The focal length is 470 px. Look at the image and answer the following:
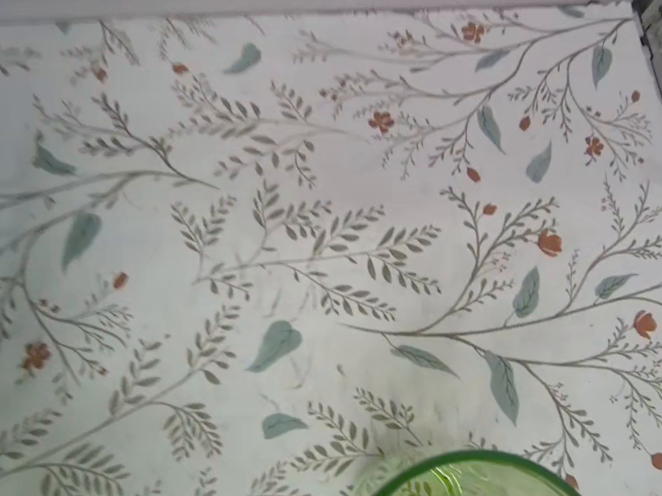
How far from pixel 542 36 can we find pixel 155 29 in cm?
25.3

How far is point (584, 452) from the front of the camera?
24.1 cm

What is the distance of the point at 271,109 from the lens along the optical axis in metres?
0.304

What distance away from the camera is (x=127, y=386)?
0.852 ft

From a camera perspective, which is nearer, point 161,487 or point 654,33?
point 161,487

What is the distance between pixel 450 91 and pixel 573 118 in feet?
0.282

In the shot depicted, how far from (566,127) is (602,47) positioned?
2.79 inches

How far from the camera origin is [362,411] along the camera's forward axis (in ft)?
0.828

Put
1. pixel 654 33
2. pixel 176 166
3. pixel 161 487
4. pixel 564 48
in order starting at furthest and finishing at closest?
pixel 654 33, pixel 564 48, pixel 176 166, pixel 161 487

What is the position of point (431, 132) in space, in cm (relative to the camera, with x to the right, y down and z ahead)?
(6.6, -6.9, 29.9)

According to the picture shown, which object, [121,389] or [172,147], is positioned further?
[172,147]

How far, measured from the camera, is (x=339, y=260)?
27.6 cm

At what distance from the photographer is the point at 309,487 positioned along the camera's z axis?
243mm

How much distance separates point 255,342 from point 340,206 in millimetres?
87

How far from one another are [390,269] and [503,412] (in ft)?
0.328

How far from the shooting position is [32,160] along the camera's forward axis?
296mm

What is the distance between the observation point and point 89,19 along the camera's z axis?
1.053ft

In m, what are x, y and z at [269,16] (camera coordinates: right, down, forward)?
(-0.036, -0.139, 0.323)

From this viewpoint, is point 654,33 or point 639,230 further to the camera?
point 654,33

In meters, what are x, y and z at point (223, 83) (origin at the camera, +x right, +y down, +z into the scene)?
(-0.062, -0.093, 0.309)

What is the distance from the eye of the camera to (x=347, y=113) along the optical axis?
0.303 metres

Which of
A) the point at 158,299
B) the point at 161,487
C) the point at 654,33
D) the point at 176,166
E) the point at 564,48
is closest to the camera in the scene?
the point at 161,487

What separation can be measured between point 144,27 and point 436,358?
25.9cm
